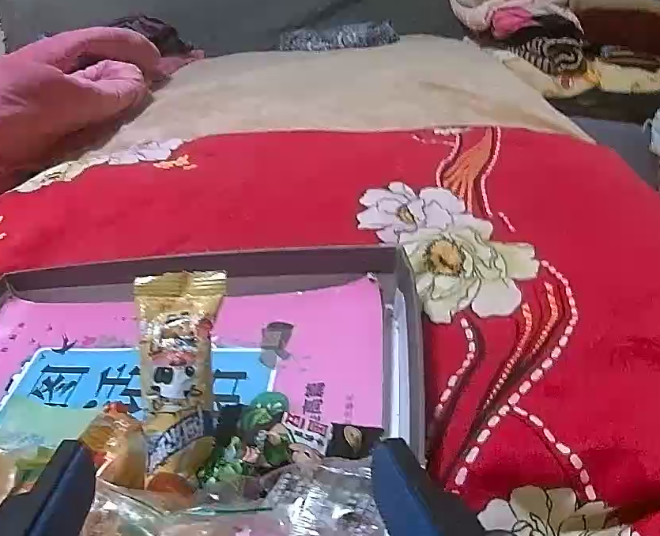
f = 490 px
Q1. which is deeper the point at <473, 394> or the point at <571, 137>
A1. point at <571, 137>

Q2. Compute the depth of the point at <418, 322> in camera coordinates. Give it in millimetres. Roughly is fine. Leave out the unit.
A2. 225

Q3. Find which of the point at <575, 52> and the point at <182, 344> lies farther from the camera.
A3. point at <575, 52>

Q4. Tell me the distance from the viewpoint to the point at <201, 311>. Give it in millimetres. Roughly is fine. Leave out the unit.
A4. 191

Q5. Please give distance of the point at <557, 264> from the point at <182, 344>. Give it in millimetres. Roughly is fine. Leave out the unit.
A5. 239

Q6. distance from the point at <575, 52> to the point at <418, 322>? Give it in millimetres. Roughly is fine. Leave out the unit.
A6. 1431

